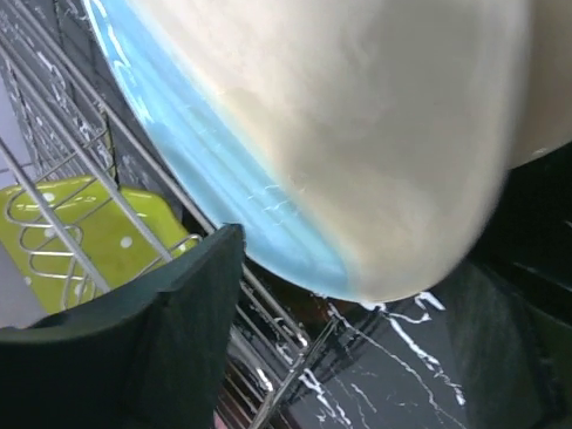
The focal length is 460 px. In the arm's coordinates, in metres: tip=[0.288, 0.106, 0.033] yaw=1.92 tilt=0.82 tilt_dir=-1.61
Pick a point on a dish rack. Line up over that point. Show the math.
Dish rack: pixel (62, 113)
Where the gripper would land: (390, 202)
Offset right in the picture ≈ -0.392 m
Offset up in the picture ≈ -0.091 m (measured parallel to the ground, though from here the point appears above the landing spot)
Picture right, in the arm's axes = (cos(yaw), sin(yaw)) = (cos(1.92), sin(1.92)) = (-0.342, 0.940)
Picture up, in the arm's axes = (-sin(yaw), cos(yaw)) = (-0.940, -0.342)
Move = offset right · picture right + offset up · picture up = -0.392 · (-0.342, 0.940) + (-0.091) · (-0.940, -0.342) = (0.220, -0.337) m
Goal = tip + move = (0.288, 0.106) + (0.220, -0.337) = (0.508, -0.231) m
Distance to move = √(0.220² + (-0.337)²) = 0.402 m
Lined up before moving (within 0.02 m)? 0.402 ≥ 0.02, so no
